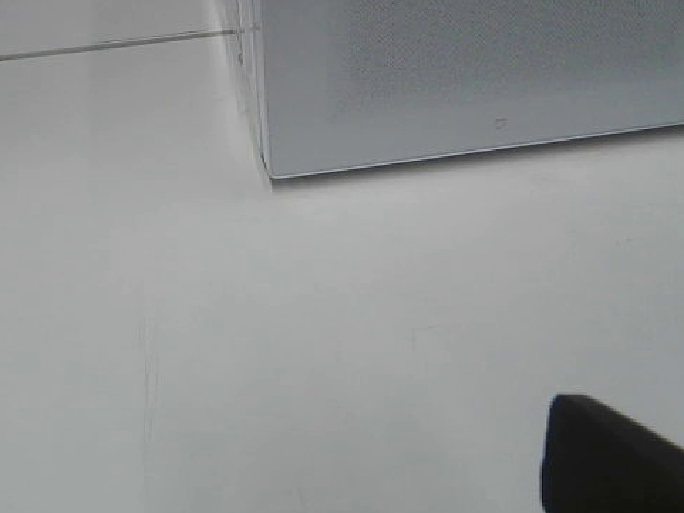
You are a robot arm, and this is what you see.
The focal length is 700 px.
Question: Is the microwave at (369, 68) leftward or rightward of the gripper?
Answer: Right!

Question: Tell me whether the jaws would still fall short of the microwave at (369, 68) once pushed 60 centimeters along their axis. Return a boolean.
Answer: False

